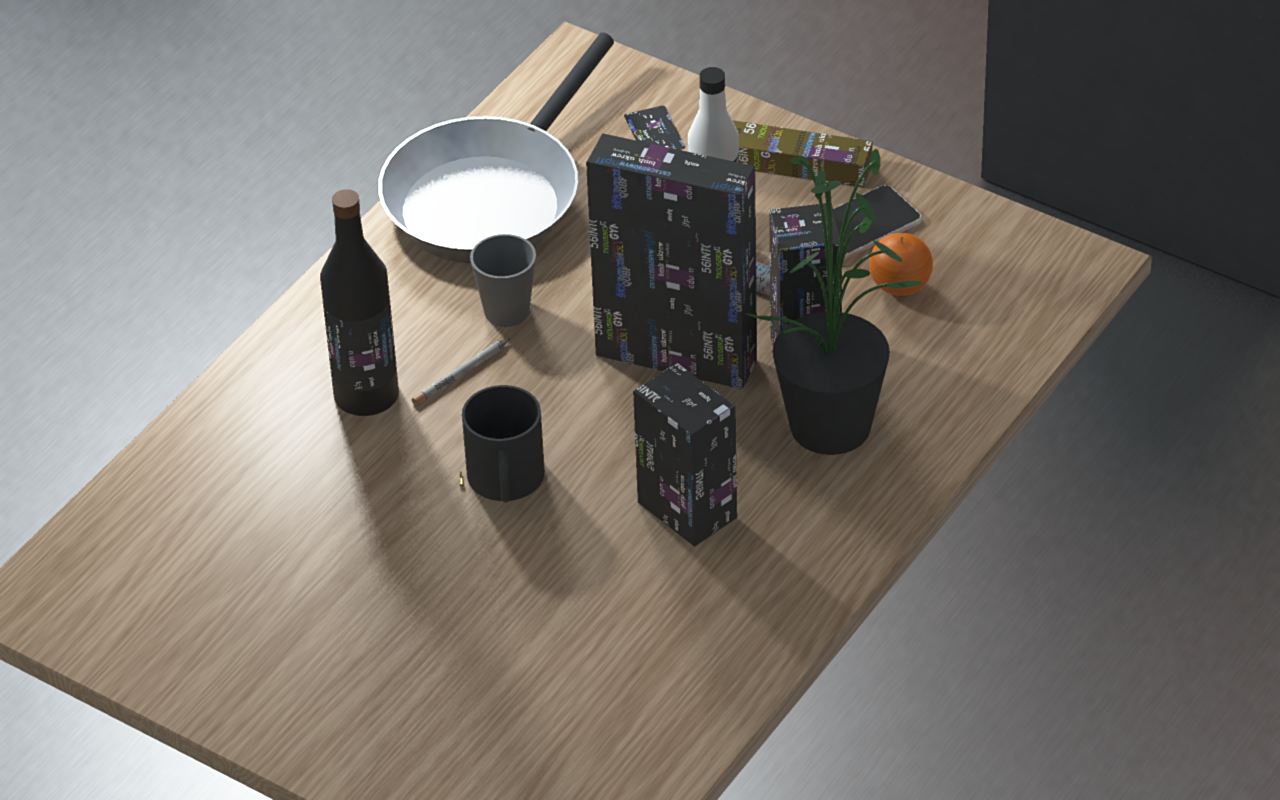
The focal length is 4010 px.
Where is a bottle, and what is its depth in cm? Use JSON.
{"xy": [358, 316], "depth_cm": 449.7}
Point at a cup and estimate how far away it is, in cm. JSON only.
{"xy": [504, 277], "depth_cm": 463.7}
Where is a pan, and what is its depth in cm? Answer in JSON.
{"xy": [485, 175], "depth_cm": 489.2}
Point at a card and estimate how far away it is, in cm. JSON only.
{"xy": [654, 127], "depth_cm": 495.2}
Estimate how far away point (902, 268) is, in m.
4.676
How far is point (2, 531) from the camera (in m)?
5.711
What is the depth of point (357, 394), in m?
4.583
